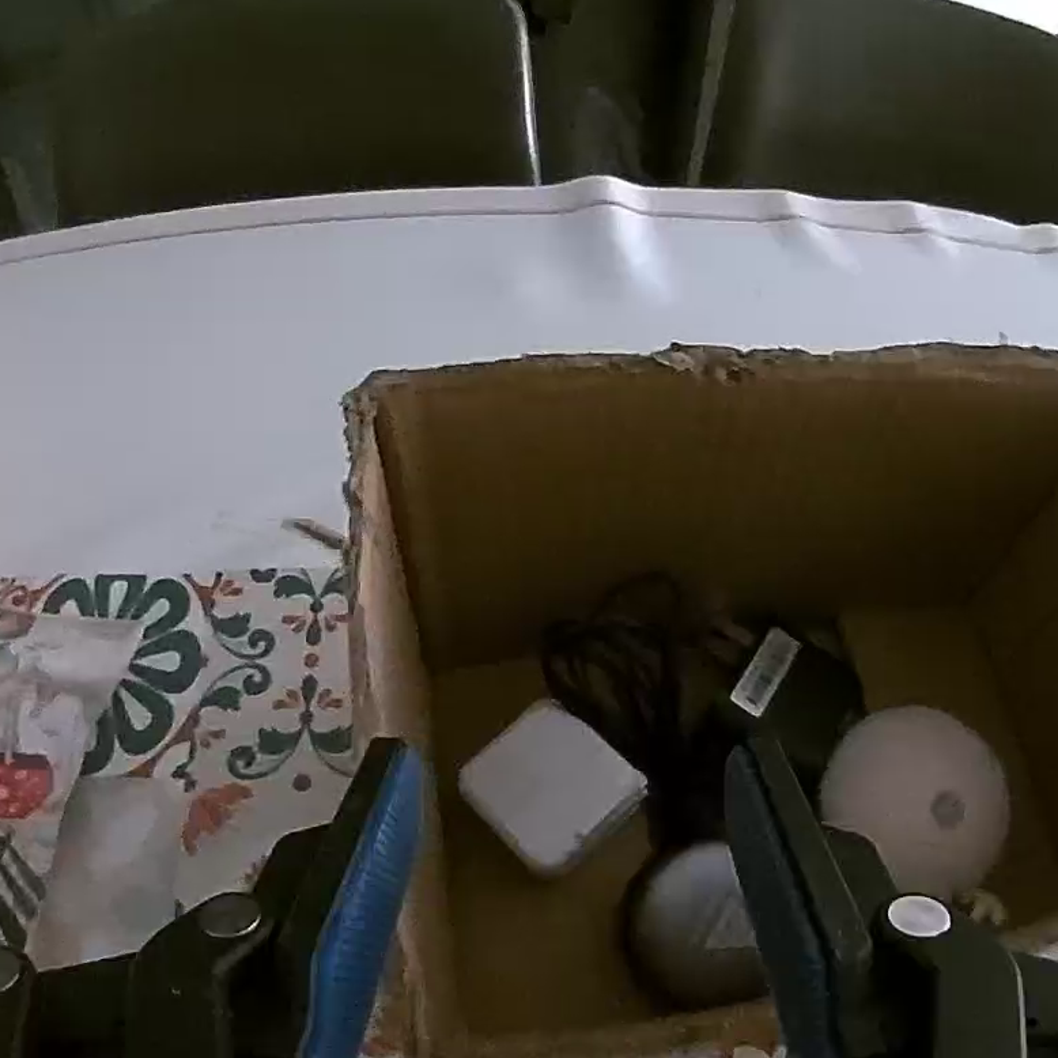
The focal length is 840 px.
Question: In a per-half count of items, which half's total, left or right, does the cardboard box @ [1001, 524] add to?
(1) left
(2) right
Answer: 2

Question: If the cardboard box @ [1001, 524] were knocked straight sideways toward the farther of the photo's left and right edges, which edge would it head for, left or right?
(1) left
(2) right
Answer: 1

